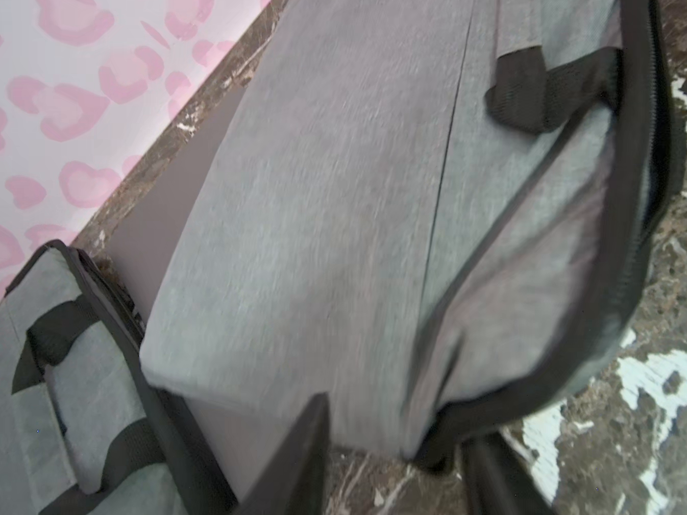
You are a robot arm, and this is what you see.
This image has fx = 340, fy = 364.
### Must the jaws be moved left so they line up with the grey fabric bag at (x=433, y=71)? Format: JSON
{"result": false}

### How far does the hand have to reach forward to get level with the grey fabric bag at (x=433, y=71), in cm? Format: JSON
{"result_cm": 12.3}

